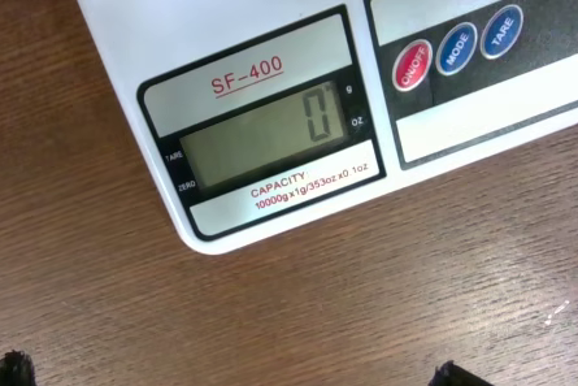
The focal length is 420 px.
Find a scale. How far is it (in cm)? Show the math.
Location: (307, 104)
Edges: (131, 126), (566, 126)
Apparent size = 566 - 131 = 435 px
Actual size ≈ 14.6 cm
Depth = focal length × actual size / apparent size = 420 × 14.6 / 435 = 14.1 cm
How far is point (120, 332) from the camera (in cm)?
17.1
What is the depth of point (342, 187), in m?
0.144
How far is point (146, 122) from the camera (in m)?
0.133
